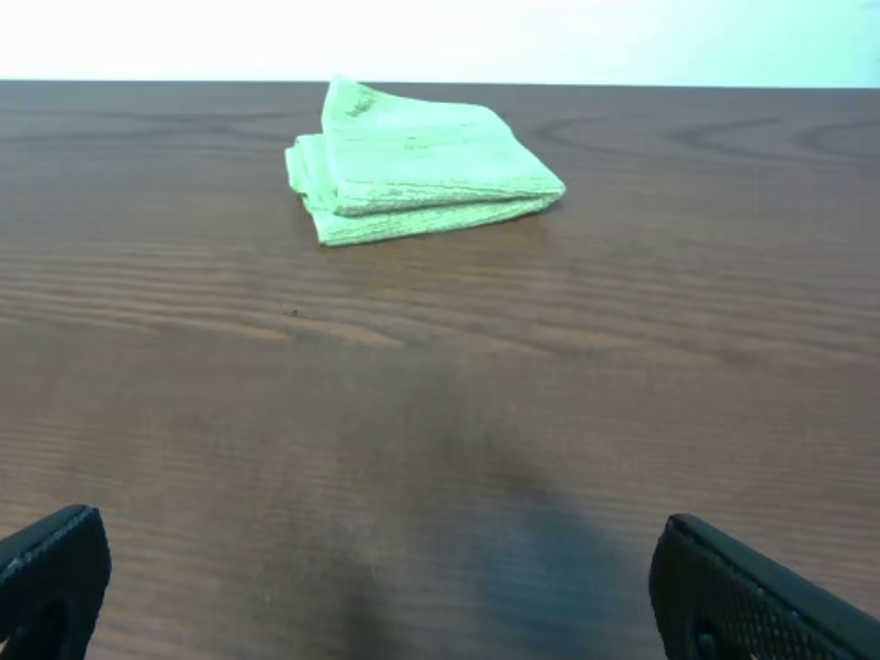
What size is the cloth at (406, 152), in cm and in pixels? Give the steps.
Actual size ≈ 15.4 cm
Endpoints: (289, 169), (514, 137)
Apparent size = sqrt((514 - 289)^2 + (169 - 137)^2) = 227 px
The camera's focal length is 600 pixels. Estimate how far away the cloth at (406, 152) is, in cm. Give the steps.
Depth = focal length * actual size / apparent size = 600 * 15.4 / 227 = 40.7 cm
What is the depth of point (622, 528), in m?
0.236
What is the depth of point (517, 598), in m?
0.218
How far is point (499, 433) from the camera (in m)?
0.270
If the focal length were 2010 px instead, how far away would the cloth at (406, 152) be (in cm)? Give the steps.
Depth = focal length * actual size / apparent size = 2010 * 15.4 / 227 = 136.4 cm
